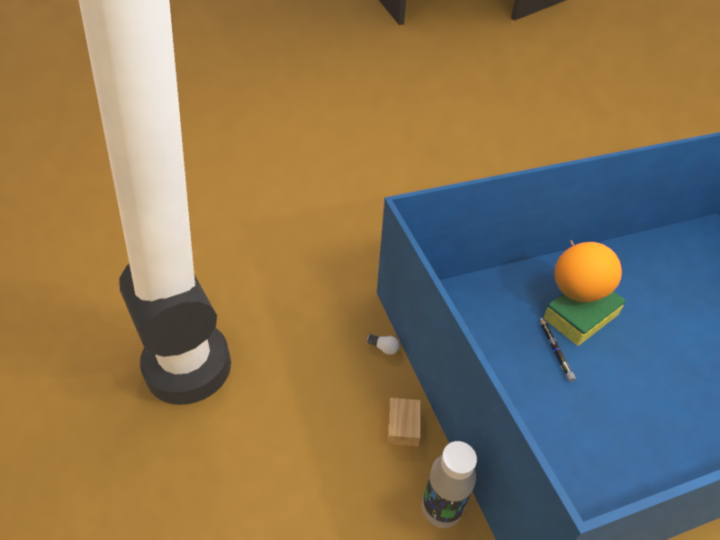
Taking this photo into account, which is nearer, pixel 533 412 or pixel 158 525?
pixel 158 525

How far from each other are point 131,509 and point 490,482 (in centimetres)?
36.1

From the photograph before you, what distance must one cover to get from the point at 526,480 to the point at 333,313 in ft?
1.172

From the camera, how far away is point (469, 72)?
4.094 ft

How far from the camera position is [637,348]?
738 mm

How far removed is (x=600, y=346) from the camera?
738 millimetres

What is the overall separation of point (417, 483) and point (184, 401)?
0.278 meters

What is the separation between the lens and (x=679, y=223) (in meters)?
0.914

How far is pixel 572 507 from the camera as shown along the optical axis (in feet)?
1.395

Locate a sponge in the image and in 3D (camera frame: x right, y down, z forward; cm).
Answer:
(582, 315), at (28.7, 5.9, 73.3)

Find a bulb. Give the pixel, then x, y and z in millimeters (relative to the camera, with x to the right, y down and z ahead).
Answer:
[384,343], at (31, 91, 708)

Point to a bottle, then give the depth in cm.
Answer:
[450, 485], 51.5 cm

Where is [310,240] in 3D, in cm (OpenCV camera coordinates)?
(-7.4, -4.4, 86.1)

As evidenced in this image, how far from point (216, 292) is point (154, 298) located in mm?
224

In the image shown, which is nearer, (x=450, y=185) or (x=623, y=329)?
(x=450, y=185)

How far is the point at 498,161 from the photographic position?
40.16 inches

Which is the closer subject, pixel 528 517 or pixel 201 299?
pixel 528 517

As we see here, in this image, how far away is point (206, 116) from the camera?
1089 millimetres

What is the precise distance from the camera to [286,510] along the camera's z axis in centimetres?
58.3

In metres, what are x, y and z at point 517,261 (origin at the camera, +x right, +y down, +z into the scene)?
(0.232, -0.013, 0.841)

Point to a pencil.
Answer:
(558, 352)
